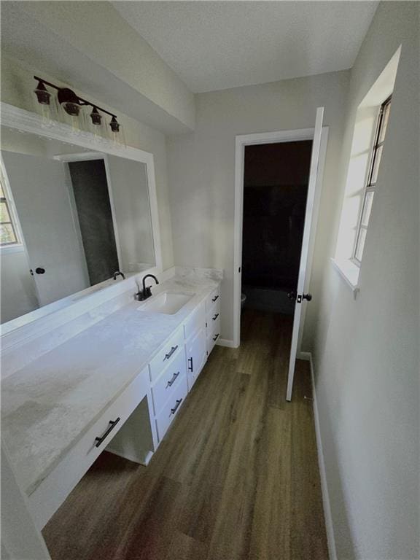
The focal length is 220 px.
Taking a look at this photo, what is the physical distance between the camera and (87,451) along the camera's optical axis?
0.86 metres

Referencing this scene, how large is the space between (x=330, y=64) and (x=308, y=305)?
1.90 m

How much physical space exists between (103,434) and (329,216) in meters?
2.15

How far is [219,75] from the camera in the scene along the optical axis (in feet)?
5.59

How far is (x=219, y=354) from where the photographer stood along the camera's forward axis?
249cm

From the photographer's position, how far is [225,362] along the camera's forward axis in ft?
7.75

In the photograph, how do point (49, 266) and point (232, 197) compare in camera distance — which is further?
point (232, 197)

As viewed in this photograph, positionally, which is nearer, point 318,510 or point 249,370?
point 318,510

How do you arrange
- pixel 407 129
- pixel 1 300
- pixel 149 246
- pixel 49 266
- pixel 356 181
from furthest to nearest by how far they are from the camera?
pixel 149 246
pixel 356 181
pixel 49 266
pixel 1 300
pixel 407 129

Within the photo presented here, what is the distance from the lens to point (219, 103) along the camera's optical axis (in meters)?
1.94

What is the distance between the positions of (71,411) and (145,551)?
2.73ft

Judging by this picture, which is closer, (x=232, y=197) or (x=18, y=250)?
(x=18, y=250)

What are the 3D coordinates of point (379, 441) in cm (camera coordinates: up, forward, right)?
(-55, 75, 57)

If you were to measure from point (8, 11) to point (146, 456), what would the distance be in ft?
7.22

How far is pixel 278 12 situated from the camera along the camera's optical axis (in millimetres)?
1176

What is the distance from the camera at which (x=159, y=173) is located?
6.98 ft

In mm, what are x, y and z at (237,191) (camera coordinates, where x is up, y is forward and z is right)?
(837, 2100, 258)

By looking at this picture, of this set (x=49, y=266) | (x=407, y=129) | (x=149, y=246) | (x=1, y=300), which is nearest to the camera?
(x=407, y=129)

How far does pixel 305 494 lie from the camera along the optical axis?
50.2 inches

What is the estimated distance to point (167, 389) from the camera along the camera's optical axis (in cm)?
145

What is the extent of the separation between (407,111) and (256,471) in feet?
6.39

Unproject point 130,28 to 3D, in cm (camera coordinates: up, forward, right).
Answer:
(139, 123, -44)

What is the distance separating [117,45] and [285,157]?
94.6 inches
